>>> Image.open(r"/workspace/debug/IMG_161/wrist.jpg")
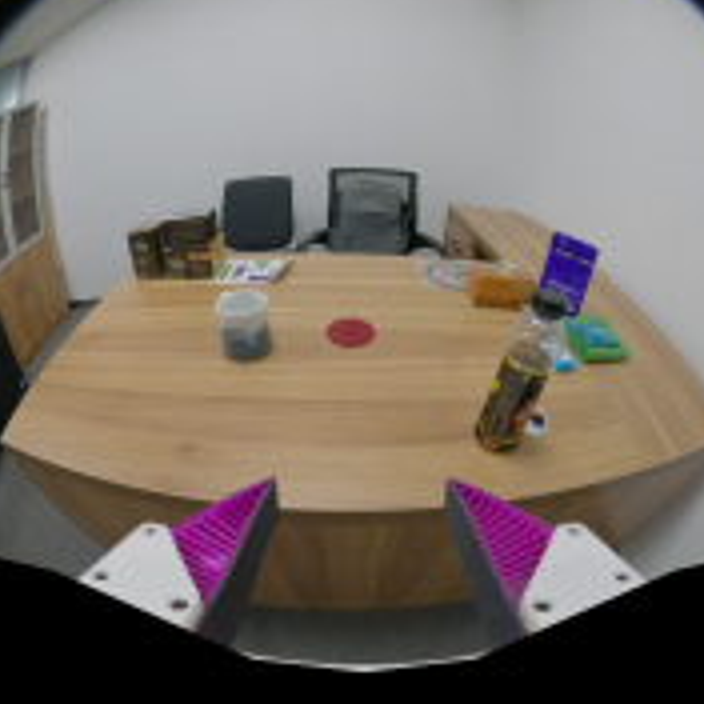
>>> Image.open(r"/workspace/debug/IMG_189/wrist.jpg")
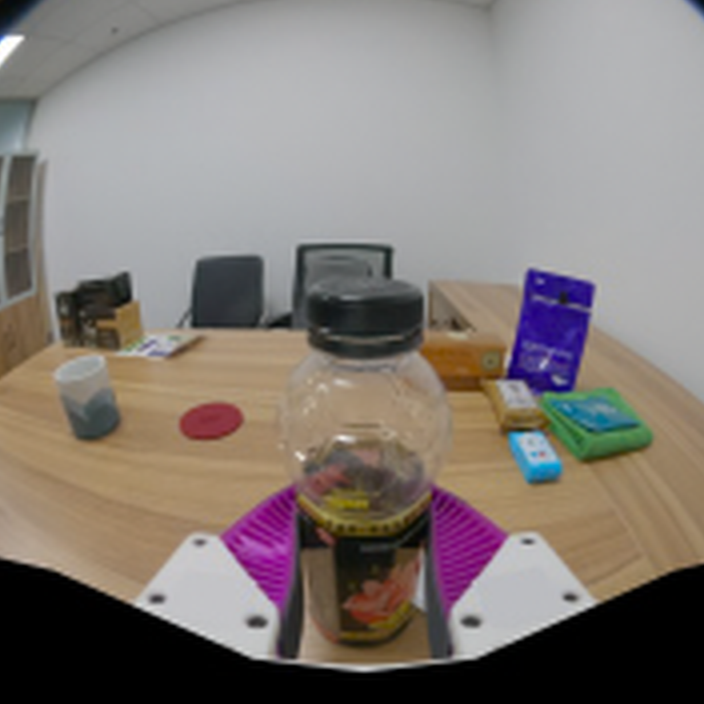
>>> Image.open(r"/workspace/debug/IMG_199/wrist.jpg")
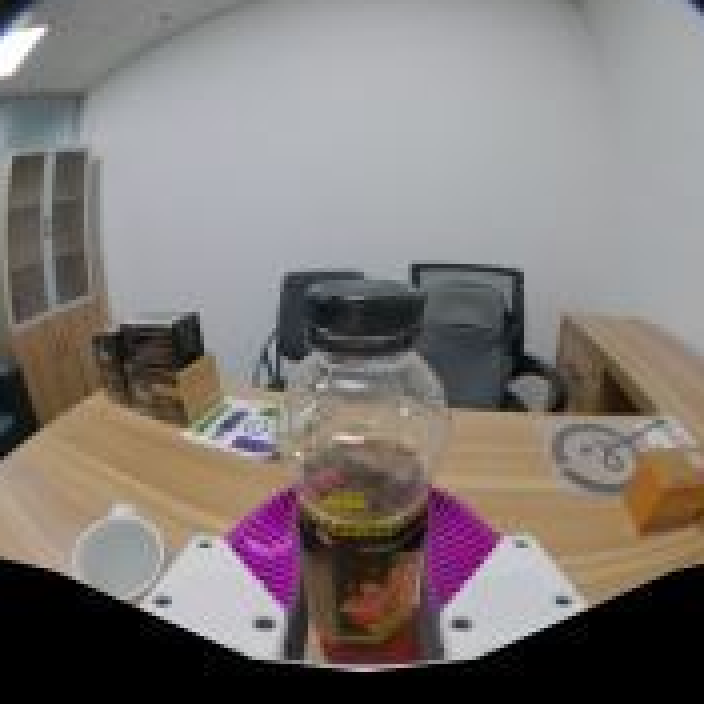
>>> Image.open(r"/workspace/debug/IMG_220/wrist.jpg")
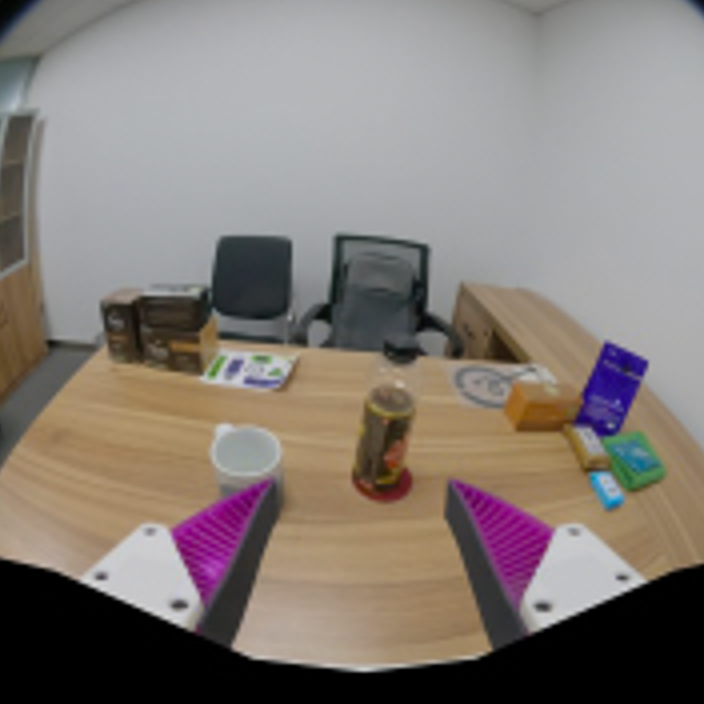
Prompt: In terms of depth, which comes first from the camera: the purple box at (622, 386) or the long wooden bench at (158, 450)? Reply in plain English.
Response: The long wooden bench.

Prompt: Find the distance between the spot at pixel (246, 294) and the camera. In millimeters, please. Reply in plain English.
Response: It's roughly 1591 millimeters from the lens.

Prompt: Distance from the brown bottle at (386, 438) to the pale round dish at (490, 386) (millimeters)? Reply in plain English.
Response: It comes to 439 millimeters.

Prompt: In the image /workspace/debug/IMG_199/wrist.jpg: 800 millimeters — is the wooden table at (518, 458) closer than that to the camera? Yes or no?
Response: Yes.

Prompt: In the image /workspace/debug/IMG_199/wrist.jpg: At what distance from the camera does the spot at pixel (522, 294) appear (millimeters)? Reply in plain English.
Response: About 1142 millimeters from the camera.

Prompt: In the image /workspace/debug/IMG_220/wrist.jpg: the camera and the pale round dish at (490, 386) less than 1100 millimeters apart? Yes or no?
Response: Yes.

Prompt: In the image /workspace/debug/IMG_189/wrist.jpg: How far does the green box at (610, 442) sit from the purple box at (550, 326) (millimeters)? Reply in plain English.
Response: About 218 millimeters, straight-line.

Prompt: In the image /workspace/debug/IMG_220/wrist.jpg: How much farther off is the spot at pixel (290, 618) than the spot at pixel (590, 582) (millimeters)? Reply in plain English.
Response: 235 millimeters, approximately.

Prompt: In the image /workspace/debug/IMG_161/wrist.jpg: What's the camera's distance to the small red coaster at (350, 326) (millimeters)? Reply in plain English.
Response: The camera is 670 millimeters from the small red coaster at (350, 326).

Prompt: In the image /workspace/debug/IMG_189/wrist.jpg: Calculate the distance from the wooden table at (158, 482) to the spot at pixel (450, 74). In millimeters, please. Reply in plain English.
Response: I get 2129 millimeters.

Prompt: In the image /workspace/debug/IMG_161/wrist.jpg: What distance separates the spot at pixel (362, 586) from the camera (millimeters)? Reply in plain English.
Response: It's about 601 millimeters away.

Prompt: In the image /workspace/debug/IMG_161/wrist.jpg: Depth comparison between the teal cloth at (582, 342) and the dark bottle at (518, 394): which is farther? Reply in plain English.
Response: Looks like the teal cloth.

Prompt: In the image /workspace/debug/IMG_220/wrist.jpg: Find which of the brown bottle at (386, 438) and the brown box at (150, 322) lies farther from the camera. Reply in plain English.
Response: The brown box, I'd say.

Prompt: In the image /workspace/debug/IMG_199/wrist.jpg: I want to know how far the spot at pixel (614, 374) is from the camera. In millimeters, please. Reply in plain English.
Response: 696 millimeters, roughly.

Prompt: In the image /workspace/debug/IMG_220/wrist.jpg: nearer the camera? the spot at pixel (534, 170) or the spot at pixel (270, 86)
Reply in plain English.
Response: The spot at pixel (270, 86), it seems.

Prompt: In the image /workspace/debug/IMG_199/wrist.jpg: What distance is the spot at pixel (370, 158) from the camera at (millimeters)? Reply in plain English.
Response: Approximately 1411 millimeters.

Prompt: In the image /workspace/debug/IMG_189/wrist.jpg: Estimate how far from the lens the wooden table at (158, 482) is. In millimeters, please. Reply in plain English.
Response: I'd estimate 320 millimeters.

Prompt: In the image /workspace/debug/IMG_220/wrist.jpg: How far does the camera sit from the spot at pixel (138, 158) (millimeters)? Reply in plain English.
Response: About 1456 millimeters.

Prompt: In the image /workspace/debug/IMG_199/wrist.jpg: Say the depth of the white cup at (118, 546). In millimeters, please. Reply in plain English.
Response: Maybe 206 millimeters.

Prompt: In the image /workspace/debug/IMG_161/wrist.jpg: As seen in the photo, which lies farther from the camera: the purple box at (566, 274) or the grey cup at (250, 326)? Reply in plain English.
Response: It would be the purple box.

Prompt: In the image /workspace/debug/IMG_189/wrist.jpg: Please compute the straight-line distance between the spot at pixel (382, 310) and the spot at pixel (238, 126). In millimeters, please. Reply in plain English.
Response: I get 2011 millimeters.

